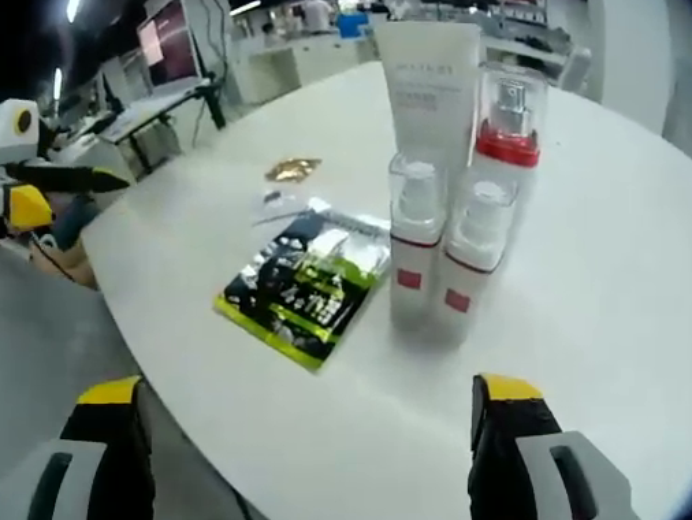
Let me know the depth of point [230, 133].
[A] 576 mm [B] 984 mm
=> A
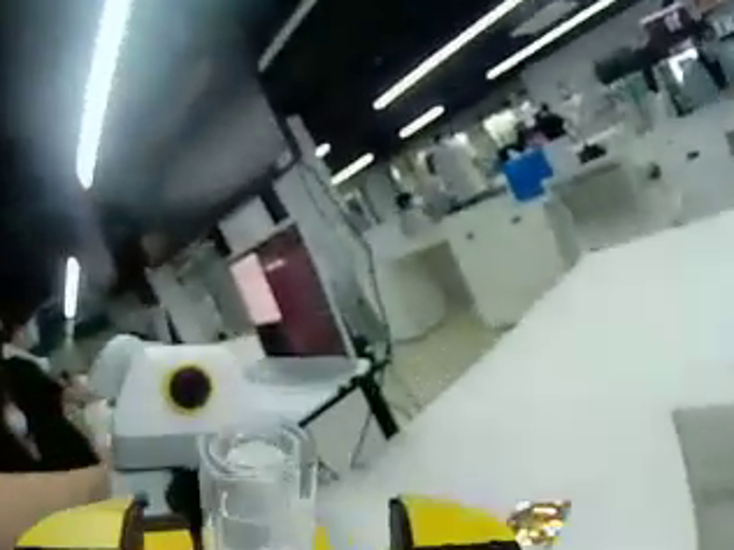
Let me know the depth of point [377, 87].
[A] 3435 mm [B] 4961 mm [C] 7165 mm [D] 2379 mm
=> B
